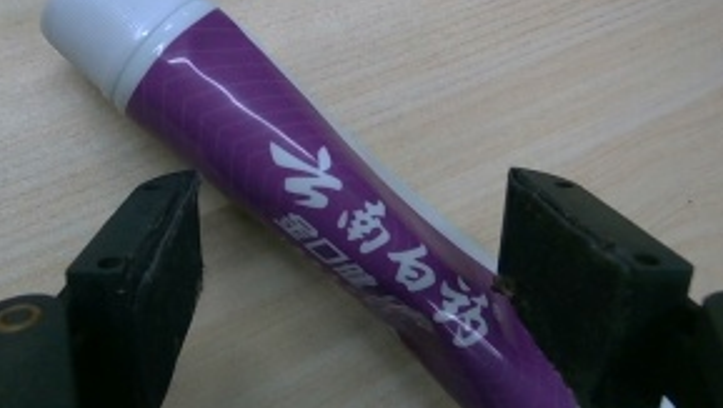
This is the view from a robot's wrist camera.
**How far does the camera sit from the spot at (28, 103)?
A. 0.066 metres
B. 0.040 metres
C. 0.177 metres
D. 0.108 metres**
D

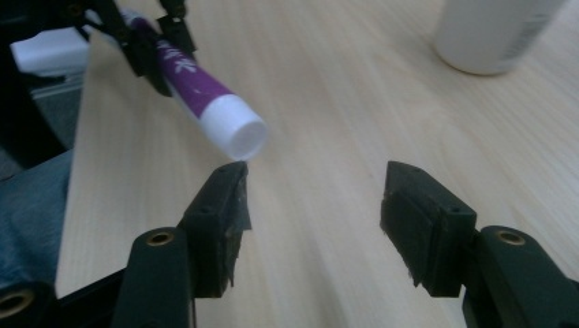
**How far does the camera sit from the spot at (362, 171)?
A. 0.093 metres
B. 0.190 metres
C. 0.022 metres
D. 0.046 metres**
B

